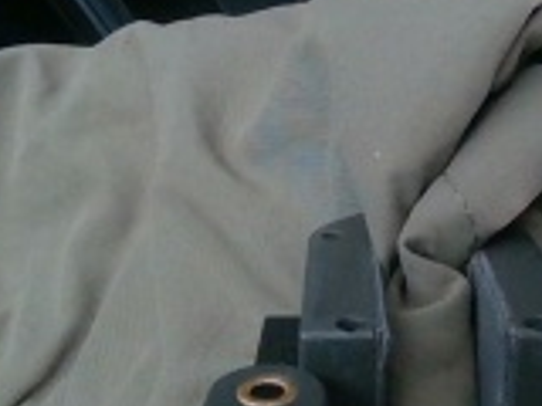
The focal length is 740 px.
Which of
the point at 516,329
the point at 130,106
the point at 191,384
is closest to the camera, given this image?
the point at 516,329

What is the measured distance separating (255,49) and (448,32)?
65 millimetres

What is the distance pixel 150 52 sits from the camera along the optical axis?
180 mm

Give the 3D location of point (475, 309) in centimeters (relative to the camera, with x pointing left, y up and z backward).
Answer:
(-2.5, -1.3, -8.8)

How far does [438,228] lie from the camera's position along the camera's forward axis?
92 millimetres

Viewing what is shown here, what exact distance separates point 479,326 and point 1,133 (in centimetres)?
14.2

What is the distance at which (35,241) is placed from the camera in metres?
0.177

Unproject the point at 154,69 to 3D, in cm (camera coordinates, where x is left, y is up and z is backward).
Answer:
(2.7, 3.1, -17.7)

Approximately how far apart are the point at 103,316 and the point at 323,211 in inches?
2.32

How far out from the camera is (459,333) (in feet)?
0.287

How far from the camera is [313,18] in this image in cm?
14.9

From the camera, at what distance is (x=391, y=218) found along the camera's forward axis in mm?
98

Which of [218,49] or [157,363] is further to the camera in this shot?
[218,49]

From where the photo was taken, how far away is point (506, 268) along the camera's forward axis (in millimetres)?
86

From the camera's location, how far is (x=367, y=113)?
0.110 metres

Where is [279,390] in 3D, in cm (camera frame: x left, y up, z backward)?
(-0.1, -1.9, -7.3)

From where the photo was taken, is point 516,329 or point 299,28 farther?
point 299,28

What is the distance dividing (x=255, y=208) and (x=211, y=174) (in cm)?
1.6

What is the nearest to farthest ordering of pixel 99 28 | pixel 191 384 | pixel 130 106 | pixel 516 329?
pixel 516 329 → pixel 191 384 → pixel 130 106 → pixel 99 28

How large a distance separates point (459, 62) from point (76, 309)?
103 mm

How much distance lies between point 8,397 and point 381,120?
10.2 centimetres

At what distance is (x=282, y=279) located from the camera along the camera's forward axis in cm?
13.0

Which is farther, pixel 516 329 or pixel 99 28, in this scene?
pixel 99 28
